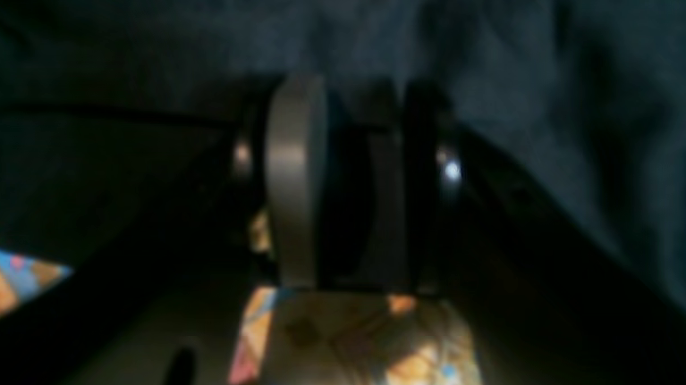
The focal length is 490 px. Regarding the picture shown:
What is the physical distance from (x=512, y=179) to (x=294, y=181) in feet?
0.124

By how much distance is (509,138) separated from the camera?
0.357 feet

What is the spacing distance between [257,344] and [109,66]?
0.083 meters

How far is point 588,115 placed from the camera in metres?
0.108

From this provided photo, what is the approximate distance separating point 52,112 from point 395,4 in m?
0.085

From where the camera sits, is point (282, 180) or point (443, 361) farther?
point (443, 361)

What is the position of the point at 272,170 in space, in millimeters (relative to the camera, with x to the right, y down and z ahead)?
(-13, -4, 89)

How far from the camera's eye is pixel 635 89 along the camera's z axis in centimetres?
10.5

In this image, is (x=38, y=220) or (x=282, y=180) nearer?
(x=282, y=180)

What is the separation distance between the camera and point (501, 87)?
0.108m

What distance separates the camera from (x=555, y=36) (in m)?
0.107

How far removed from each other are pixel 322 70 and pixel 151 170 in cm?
4.6

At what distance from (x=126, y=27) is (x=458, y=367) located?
0.121m

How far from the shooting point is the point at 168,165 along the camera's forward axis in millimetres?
115

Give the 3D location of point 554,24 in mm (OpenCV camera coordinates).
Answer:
(48, -38, 107)

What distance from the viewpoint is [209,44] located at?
0.111m

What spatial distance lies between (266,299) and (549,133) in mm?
86

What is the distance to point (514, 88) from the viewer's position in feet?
0.355

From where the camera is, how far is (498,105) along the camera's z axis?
10.8cm

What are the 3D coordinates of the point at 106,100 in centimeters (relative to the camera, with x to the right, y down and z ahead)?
(-5.5, -2.2, 11.5)
